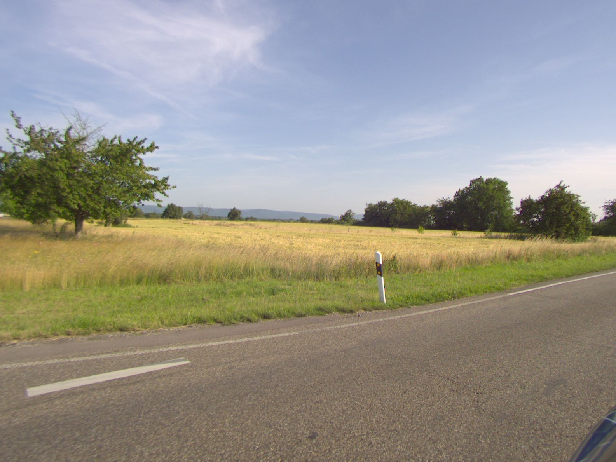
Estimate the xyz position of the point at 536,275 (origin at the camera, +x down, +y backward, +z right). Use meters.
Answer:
(1.29, -11.66, 6.84)

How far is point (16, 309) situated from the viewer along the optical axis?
766 centimetres

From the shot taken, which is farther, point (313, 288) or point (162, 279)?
point (162, 279)

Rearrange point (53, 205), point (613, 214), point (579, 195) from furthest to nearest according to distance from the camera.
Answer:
point (613, 214), point (579, 195), point (53, 205)

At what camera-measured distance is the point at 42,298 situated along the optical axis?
883 cm

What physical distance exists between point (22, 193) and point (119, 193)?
497 centimetres

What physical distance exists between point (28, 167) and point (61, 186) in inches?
69.0

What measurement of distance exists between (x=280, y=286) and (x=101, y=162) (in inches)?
731

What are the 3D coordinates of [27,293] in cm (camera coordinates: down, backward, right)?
(147, -933, -682)

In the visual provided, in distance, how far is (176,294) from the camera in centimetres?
928

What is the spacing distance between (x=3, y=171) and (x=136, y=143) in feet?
23.1

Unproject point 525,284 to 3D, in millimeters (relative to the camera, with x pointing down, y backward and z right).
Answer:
(1412, -10713, 5997)

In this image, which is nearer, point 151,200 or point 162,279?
point 162,279

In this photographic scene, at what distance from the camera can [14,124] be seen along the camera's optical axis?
81.5 feet

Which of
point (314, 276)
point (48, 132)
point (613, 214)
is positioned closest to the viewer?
point (314, 276)

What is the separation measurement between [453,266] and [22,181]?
2294cm

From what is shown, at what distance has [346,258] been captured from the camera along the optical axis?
1421 centimetres

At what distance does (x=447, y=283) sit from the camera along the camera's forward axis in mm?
10068

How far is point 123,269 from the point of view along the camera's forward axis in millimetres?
10837

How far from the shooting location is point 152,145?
2527 cm

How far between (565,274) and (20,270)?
16275 millimetres

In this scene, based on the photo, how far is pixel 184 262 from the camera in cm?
1137

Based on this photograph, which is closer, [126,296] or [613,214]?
[126,296]
